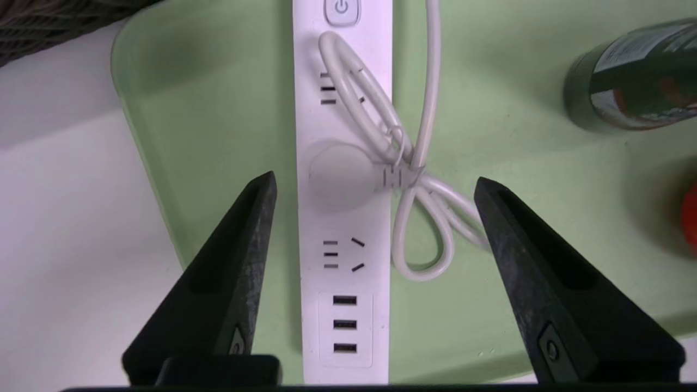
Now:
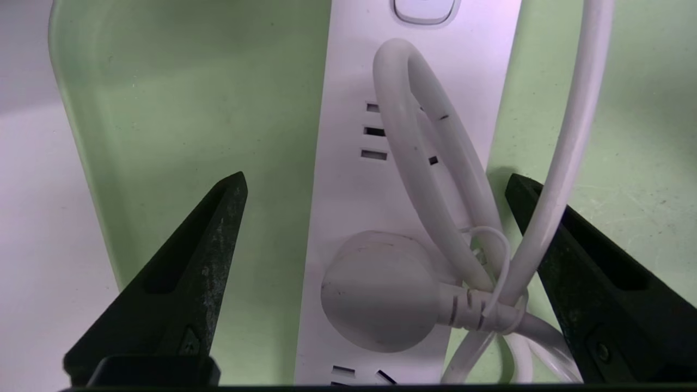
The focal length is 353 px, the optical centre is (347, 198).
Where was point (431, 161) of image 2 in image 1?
[361, 99]
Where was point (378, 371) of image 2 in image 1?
[351, 238]
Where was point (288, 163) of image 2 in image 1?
[277, 128]
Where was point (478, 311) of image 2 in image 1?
[397, 174]
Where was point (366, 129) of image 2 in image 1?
[322, 88]
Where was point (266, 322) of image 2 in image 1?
[274, 244]
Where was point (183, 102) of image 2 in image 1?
[202, 98]
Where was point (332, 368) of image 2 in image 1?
[323, 243]
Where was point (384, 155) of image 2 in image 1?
[334, 101]
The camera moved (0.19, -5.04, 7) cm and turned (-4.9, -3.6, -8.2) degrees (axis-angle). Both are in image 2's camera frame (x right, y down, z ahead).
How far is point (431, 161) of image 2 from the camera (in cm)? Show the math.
Match in image 1: (361, 99)
Lens distortion: small
Without the rotation = (361, 99) rotated by (4.9, 3.6, 8.2) degrees = (401, 70)
Disparity in y = 70 - 161 = -91 px
Pixels from centre = 70 - 198 = -128 px
Depth = (focal length * move down - pixels from centre * move ahead) / disparity = (353 * (-5.04) - (-128) * 7) / (-91) = (-1779.12 - (-896)) / (-91) = -883.12 / (-91) = 9.7 cm
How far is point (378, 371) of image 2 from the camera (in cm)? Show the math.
Match in image 1: (351, 238)
Lens distortion: small
Without the rotation = (351, 238) rotated by (4.9, 3.6, 8.2) degrees = (369, 210)
Disparity in y = 210 - 371 = -161 px
Pixels from centre = 210 - 198 = 12 px
Depth = (focal length * move down - pixels from centre * move ahead) / disparity = (353 * (-5.04) - 12 * 7) / (-161) = (-1779.12 - 84) / (-161) = -1863.12 / (-161) = 11.6 cm
